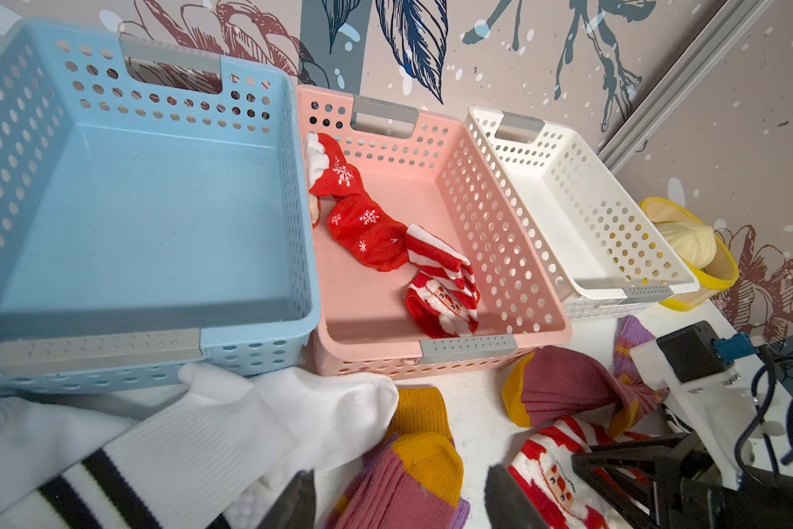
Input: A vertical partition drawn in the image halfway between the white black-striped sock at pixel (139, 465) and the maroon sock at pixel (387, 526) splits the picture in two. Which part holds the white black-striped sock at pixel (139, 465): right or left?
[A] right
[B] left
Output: B
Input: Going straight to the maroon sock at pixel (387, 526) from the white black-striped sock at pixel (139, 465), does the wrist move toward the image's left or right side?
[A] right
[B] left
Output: A
